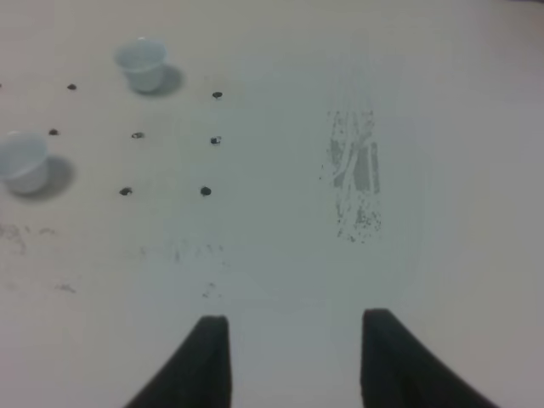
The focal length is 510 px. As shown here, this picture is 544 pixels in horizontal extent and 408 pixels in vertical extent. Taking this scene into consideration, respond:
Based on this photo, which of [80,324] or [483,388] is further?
[80,324]

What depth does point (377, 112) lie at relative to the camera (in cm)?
53.0

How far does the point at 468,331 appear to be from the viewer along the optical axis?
0.38 meters

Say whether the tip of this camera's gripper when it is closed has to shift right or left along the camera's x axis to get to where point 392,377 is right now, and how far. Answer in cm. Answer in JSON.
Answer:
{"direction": "right", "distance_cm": 1.7}

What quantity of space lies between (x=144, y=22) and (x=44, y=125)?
0.20 metres

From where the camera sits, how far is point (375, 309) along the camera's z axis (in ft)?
1.27

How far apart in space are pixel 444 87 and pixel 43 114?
0.42 meters

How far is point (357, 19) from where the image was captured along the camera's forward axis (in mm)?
640

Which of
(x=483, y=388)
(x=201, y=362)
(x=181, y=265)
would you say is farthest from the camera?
(x=181, y=265)

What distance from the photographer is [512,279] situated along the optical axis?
40.2 centimetres

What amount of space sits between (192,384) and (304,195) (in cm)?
38.0

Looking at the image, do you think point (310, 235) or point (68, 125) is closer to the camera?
point (310, 235)

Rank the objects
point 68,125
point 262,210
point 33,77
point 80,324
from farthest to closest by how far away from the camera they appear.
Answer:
point 33,77 → point 68,125 → point 262,210 → point 80,324

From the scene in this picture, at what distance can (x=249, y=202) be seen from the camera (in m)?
0.46

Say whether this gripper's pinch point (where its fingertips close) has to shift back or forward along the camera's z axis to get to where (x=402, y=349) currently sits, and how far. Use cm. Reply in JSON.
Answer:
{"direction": "back", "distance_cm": 2.4}

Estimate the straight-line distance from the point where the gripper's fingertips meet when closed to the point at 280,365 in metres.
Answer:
0.26

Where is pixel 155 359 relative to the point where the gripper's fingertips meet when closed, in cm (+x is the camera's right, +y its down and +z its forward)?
(-8.7, 7.8, 24.8)

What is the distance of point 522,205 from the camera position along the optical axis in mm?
449

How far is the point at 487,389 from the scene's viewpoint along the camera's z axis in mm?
348

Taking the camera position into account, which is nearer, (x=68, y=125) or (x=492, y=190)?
(x=492, y=190)

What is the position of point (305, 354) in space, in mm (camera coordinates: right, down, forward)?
(25, 105, 366)

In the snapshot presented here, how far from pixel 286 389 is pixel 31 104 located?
40.3 centimetres

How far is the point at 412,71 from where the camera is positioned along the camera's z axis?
572 mm

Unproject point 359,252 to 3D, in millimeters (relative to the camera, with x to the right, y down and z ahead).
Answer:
(72, 38, 421)

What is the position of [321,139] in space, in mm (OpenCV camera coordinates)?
(50, -67, 506)

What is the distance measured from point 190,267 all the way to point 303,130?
0.19 m

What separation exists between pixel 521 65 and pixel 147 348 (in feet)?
1.62
